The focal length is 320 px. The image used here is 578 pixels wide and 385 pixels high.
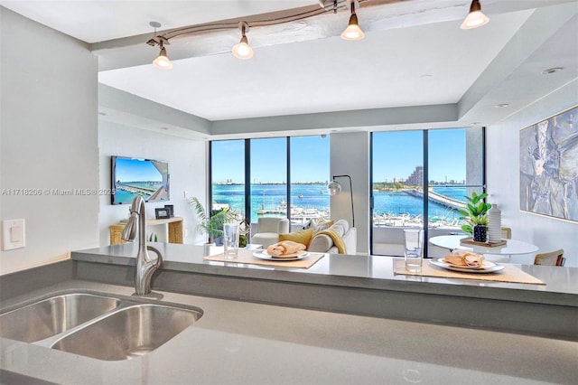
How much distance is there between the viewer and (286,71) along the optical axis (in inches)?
131

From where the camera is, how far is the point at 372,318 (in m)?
1.13

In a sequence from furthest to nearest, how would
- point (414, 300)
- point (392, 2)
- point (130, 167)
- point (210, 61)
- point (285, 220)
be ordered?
point (285, 220), point (130, 167), point (210, 61), point (392, 2), point (414, 300)

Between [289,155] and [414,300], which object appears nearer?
[414,300]

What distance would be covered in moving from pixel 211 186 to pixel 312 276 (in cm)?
590

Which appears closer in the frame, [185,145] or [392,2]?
[392,2]

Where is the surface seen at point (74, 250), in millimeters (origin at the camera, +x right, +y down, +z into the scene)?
(-1164, 316, 1737)

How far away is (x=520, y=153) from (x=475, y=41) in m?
1.79

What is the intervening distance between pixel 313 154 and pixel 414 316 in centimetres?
526

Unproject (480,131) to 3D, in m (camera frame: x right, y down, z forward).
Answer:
(3.16, -1.01, 5.30)

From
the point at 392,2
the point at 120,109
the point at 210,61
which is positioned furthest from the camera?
the point at 120,109

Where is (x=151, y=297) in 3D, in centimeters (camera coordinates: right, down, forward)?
(-58, 44, 135)

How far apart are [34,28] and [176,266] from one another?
54.9 inches

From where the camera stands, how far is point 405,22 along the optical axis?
1.63m

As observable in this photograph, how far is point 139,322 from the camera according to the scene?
50.5 inches

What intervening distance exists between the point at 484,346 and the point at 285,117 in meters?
4.94

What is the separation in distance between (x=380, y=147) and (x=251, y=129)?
235cm

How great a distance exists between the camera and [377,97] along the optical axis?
14.3 ft

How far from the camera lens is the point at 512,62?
2.53 meters

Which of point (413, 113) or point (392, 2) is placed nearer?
point (392, 2)

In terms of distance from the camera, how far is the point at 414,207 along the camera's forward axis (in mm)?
5680

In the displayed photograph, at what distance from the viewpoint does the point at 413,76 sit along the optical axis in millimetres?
3484

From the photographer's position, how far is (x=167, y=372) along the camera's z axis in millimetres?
792
